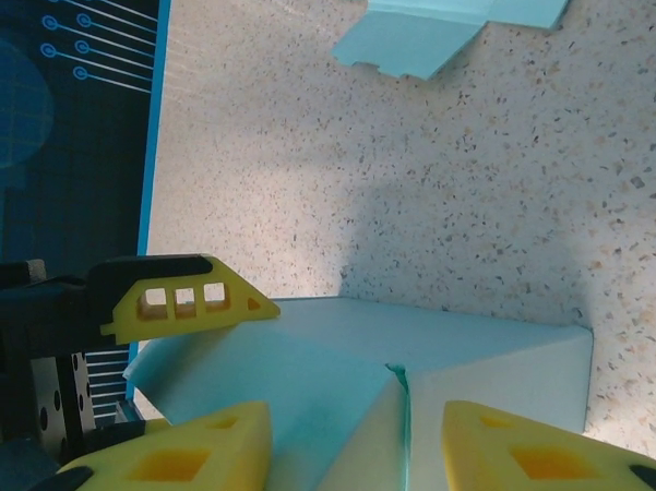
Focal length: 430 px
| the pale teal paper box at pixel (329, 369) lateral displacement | 7 millimetres left |
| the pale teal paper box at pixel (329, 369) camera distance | 111 millimetres |
